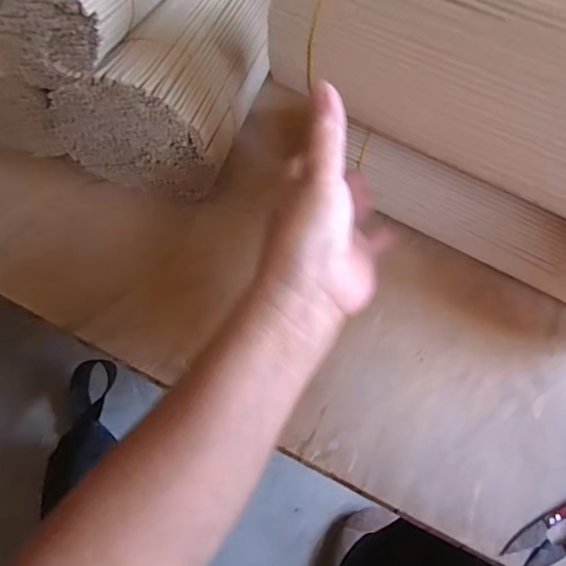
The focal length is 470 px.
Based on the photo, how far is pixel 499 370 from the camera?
371 mm

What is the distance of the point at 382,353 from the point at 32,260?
12.55 inches

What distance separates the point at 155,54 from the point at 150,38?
1.03 inches

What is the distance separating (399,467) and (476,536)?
0.203 ft

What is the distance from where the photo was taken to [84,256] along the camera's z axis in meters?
0.459

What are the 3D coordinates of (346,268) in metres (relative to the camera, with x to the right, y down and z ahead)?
(0.034, -0.008, 0.246)

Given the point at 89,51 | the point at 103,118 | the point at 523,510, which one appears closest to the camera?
the point at 523,510

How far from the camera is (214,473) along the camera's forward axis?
0.768ft

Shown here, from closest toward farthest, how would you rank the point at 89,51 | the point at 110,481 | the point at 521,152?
the point at 110,481, the point at 521,152, the point at 89,51

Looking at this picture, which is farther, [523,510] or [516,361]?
[516,361]

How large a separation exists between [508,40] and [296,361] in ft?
0.695

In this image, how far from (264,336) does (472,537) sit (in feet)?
0.664

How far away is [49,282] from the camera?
430 mm

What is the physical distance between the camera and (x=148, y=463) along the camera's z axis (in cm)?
23.4

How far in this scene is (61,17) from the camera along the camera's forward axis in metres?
0.332

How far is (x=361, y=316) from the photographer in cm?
38.7

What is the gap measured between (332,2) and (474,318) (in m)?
0.269

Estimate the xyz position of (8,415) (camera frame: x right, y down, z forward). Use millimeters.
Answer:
(-460, 222, 825)

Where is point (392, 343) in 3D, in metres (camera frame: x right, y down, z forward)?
(0.089, 0.049, 0.378)

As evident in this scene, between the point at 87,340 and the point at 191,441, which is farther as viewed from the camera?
the point at 87,340

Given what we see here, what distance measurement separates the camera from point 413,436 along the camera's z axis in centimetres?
33.9

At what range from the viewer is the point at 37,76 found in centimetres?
38.0

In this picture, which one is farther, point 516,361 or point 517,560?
point 516,361
